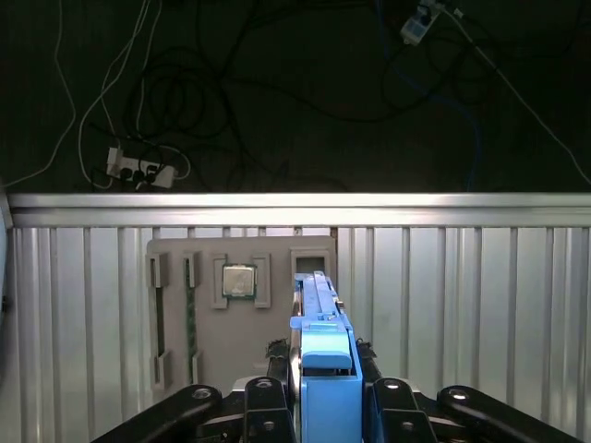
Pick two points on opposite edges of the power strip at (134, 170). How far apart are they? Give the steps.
Physical size ≈ 23.2 cm
Opposite edges: (107, 161), (173, 183)
Apparent size = √((173 - 107)² + (183 - 161)²) = 70 px
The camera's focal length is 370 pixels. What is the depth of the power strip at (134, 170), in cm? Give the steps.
Depth = focal length × physical size / apparent size = 370 × 23.2 / 70 = 122.6 cm
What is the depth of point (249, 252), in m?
0.396
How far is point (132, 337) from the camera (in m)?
0.412
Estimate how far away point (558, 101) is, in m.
1.218
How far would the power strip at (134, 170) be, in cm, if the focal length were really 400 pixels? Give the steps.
Depth = focal length × physical size / apparent size = 400 × 23.2 / 70 = 132.6 cm
